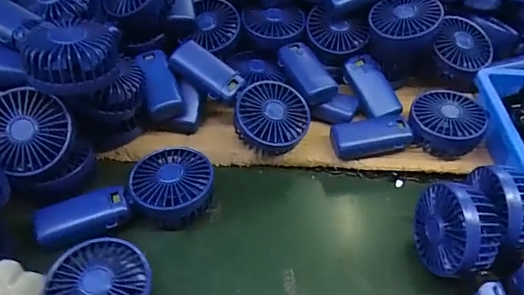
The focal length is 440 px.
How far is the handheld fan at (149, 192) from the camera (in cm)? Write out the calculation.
Endpoints: (39, 245), (209, 161)
Actual size ≈ 19.4 cm
Size in pixels = √((209 − 39)² + (245 − 161)²) = 190 px
Distance = focal length × actual size / size in pixels = 440 × 19.4 / 190 = 44.9 cm
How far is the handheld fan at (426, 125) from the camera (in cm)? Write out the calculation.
Endpoints: (332, 126), (488, 122)
Actual size ≈ 18.6 cm
Size in pixels = √((488 − 332)² + (126 − 122)²) = 156 px
Distance = focal length × actual size / size in pixels = 440 × 18.6 / 156 = 52.5 cm
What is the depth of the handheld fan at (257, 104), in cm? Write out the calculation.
Endpoints: (170, 55), (303, 136)
Actual size ≈ 18.7 cm
Size in pixels = √((303 − 170)² + (136 − 55)²) = 156 px
Distance = focal length × actual size / size in pixels = 440 × 18.7 / 156 = 52.7 cm
